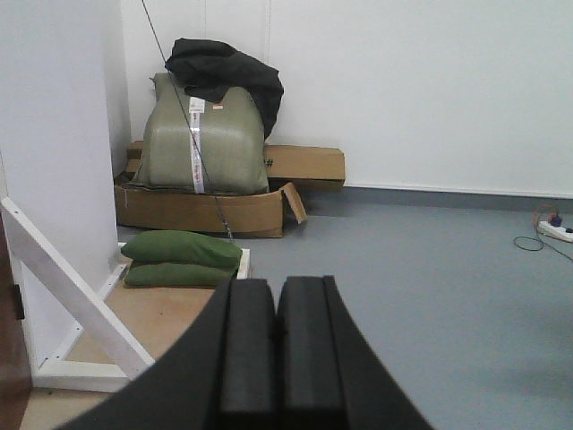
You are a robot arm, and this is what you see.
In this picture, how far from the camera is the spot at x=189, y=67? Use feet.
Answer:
7.4
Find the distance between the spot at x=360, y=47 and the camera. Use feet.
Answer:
8.0
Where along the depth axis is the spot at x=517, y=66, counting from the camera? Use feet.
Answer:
7.9
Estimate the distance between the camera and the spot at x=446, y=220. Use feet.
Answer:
8.4
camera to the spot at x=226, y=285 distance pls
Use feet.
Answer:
0.4
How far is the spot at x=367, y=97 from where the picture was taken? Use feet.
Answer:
8.3
